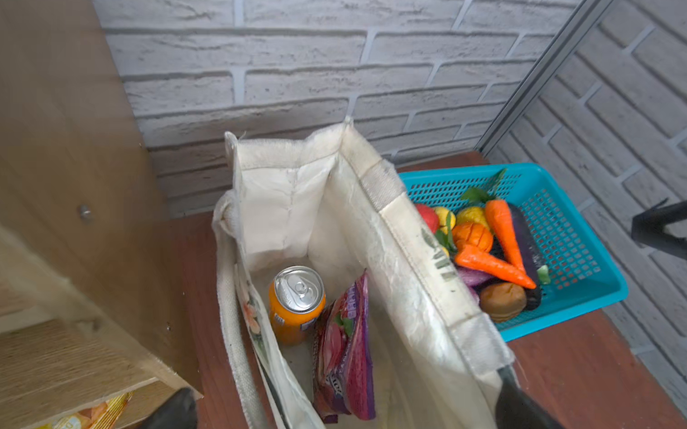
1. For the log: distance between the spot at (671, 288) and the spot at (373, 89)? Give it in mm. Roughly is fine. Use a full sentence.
The distance from the spot at (671, 288) to the spot at (373, 89) is 613 millimetres.
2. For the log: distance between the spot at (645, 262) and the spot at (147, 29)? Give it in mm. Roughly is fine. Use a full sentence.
The distance from the spot at (645, 262) to the spot at (147, 29) is 825 millimetres.
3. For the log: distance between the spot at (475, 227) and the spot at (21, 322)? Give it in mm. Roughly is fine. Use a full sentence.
The distance from the spot at (475, 227) to the spot at (21, 322) is 527 millimetres.
